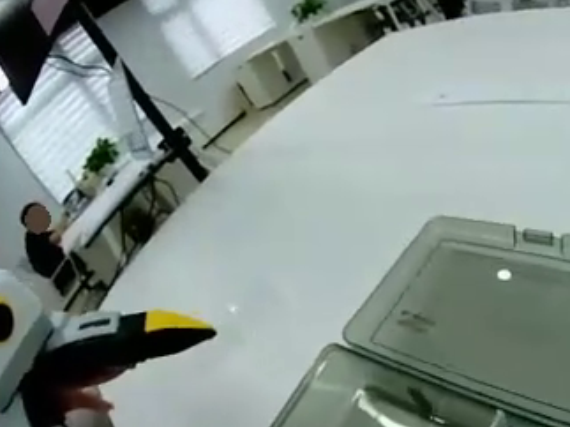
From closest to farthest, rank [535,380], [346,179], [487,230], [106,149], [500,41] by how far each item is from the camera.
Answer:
[535,380], [487,230], [346,179], [500,41], [106,149]

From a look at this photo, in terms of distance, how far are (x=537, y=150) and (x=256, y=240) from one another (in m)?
0.323

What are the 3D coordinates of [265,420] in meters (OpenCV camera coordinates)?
(-0.021, 0.146, 0.241)

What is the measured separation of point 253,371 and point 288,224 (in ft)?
0.616

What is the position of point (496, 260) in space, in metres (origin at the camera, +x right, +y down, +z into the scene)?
(0.128, 0.025, 0.200)

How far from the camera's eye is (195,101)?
4.709 meters

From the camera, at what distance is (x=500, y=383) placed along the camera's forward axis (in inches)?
5.45

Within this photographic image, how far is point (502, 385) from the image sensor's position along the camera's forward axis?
13.7 centimetres

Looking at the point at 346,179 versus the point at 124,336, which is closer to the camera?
the point at 124,336

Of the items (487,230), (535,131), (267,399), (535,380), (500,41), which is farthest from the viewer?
(500,41)

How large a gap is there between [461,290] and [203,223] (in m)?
0.479

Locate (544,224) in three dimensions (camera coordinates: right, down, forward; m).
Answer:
(0.185, 0.001, 0.224)

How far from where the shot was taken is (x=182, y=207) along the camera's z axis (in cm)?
76.7

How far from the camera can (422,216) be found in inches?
12.20

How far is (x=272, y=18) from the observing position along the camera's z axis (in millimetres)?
4907

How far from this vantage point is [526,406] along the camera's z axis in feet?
0.392

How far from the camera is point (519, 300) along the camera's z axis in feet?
0.555

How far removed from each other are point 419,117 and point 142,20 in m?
4.965

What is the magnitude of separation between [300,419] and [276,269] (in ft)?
0.660

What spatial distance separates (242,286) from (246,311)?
0.136ft

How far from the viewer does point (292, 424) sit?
0.595 ft

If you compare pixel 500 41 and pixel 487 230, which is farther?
pixel 500 41
